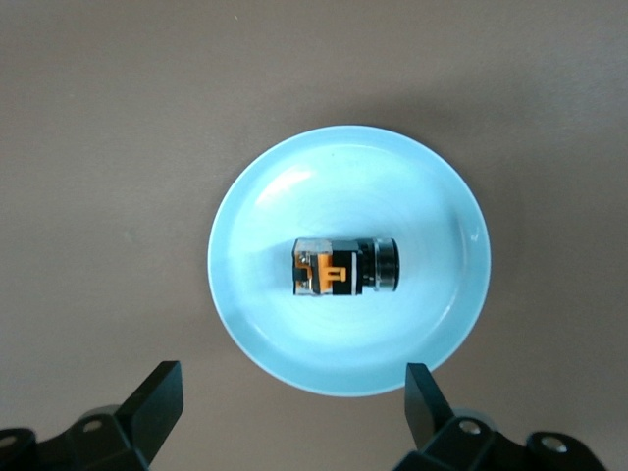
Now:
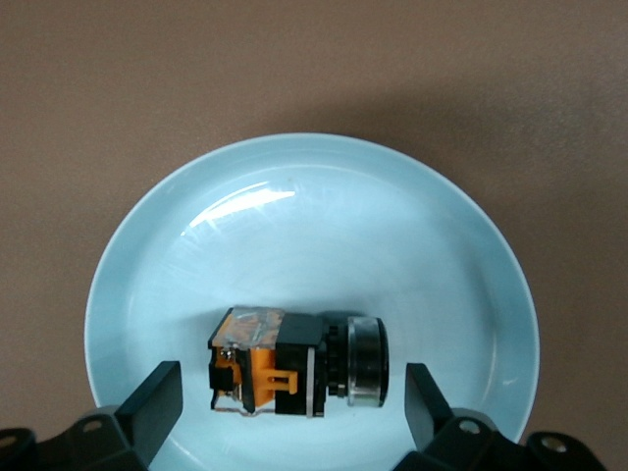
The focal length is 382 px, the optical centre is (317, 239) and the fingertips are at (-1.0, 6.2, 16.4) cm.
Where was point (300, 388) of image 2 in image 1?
[347, 277]
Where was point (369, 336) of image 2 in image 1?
[387, 248]
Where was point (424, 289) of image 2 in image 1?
[420, 223]
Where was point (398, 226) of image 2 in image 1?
[402, 182]
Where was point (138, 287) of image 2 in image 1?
[237, 230]
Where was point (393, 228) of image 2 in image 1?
[399, 183]
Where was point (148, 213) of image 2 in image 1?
[246, 180]
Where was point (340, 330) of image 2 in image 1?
[369, 246]
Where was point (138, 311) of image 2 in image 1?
[238, 245]
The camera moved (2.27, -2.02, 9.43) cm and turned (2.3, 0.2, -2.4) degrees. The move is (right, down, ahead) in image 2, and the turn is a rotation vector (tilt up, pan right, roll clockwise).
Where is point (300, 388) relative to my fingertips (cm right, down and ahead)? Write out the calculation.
Match in image 1: (347, 277)
Lens distortion: small
Corrected for the turn = (347, 277) rotated by (-2.3, -0.2, 2.4) degrees = (344, 294)
Shift in y = 294 - 388 = -94 px
Pixels from centre = 294 - 239 = 55 px
Depth = (focal length × move down - pixels from centre × move ahead) / shift = (382 × (-2.02) - 55 × 9.43) / (-94) = (-771.64 - 518.65) / (-94) = -1290.29 / (-94) = 13.7 cm
Right of the camera = (x - centre x) × depth / focal length = (300 - 317) × 13.7 / 382 = -0.6 cm
Down from the camera = (y - centre y) × depth / focal length = (388 - 239) × 13.7 / 382 = 5.3 cm
Offset = (right, down, depth) - fingertips = (-0.6, 5.3, 13.7) - (-1.0, 6.2, 16.4) = (0.4, -0.9, -2.7) cm
Between the fingers? maybe
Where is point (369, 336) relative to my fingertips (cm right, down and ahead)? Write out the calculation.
Match in image 1: (387, 248)
Lens distortion: small
Corrected for the turn = (387, 248) rotated by (-2.3, -0.2, 2.4) degrees = (385, 266)
Shift in y = 266 - 336 = -70 px
Pixels from centre = 266 - 239 = 27 px
Depth = (focal length × move down - pixels from centre × move ahead) / shift = (382 × (-2.02) - 27 × 9.43) / (-70) = (-771.64 - 254.61) / (-70) = -1026.25 / (-70) = 14.7 cm
Right of the camera = (x - centre x) × depth / focal length = (369 - 317) × 14.7 / 382 = 2.0 cm
Down from the camera = (y - centre y) × depth / focal length = (336 - 239) × 14.7 / 382 = 3.7 cm
Offset = (right, down, depth) - fingertips = (2.0, 3.7, 14.7) - (-1.0, 6.2, 16.4) = (3.0, -2.5, -1.7) cm
Between the fingers? no
